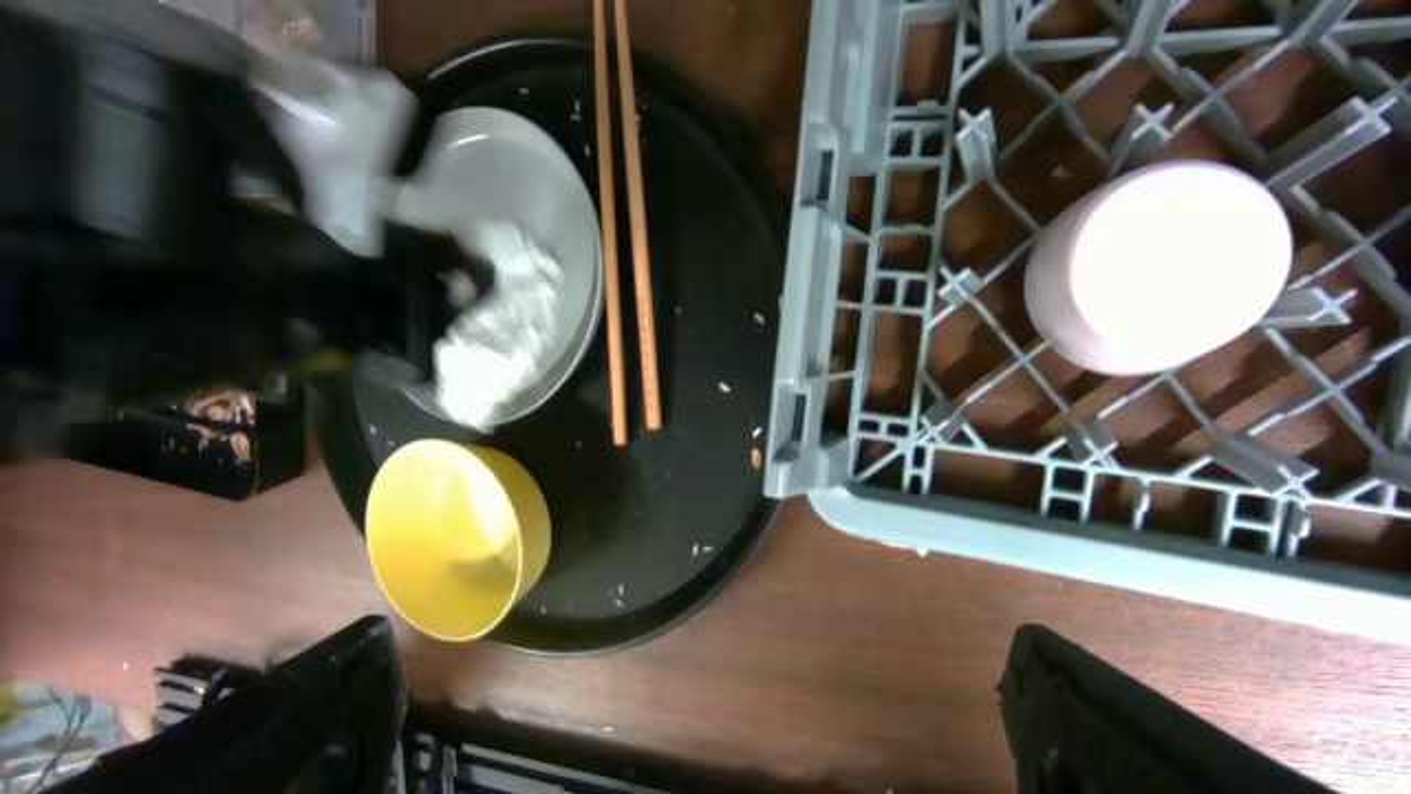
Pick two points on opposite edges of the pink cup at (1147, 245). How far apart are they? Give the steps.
Physical size ~ 6.2 cm
Opposite edges: (1114, 179), (1203, 357)
Size in pixels = sqrt((1203 - 1114)**2 + (357 - 179)**2) = 199 px
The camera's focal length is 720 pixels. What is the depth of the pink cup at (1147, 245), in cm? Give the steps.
Depth = focal length * physical size / size in pixels = 720 * 6.2 / 199 = 22.4 cm
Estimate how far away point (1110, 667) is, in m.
0.08
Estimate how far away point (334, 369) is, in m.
0.29
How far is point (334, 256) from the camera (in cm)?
26.6
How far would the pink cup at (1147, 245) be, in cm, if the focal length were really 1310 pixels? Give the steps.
Depth = focal length * physical size / size in pixels = 1310 * 6.2 / 199 = 40.8 cm
